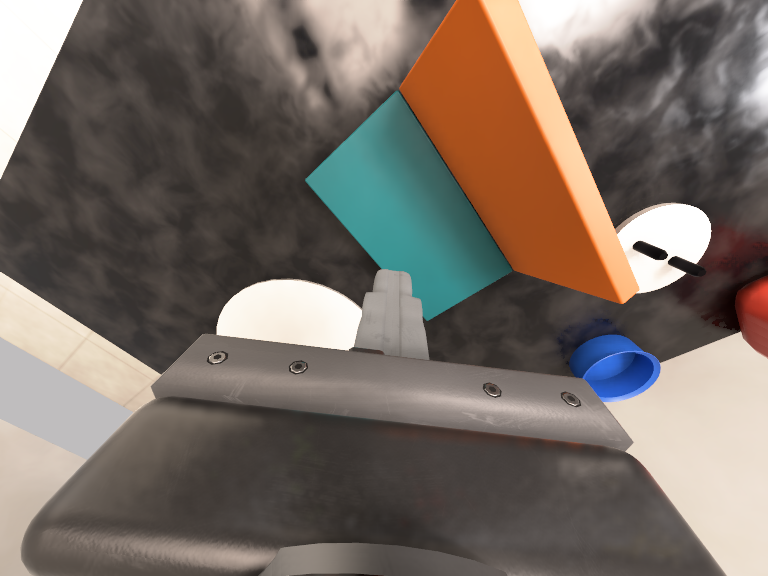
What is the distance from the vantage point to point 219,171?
303 millimetres

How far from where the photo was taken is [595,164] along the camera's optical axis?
282 mm

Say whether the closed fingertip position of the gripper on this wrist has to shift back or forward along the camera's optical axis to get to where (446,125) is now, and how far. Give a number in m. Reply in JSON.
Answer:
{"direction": "forward", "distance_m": 0.052}

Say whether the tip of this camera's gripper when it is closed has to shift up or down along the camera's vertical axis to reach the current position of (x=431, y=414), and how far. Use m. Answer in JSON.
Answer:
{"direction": "down", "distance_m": 0.031}

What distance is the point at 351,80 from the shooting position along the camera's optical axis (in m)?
0.257

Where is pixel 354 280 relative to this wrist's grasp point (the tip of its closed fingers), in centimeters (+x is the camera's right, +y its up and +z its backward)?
(-4.4, 0.8, -19.7)

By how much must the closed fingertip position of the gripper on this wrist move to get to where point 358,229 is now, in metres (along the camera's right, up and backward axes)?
(-0.033, 0.062, -0.133)

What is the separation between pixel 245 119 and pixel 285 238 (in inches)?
5.02

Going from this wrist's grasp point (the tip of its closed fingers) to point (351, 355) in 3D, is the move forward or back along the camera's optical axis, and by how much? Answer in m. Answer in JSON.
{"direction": "back", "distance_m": 0.088}

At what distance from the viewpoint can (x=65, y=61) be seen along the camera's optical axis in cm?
26.1

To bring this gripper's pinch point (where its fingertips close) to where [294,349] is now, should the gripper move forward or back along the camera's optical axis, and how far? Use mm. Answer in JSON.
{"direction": "back", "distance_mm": 89}

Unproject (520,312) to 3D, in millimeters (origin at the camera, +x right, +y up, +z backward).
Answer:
(188, -34, -373)

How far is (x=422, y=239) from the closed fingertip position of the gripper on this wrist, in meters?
0.149

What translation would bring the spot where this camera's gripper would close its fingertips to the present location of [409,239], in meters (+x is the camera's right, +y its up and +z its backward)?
(0.023, 0.052, -0.135)

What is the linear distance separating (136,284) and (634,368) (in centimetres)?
72.6

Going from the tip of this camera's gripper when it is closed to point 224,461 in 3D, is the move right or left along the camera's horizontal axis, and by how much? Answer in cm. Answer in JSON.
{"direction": "left", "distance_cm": 3.3}

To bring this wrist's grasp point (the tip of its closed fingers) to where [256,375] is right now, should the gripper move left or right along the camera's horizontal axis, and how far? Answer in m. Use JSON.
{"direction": "left", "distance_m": 0.036}

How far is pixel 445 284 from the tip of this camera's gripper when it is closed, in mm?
174

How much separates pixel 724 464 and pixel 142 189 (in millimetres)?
1244

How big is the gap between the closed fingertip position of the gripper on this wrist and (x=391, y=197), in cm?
14.7
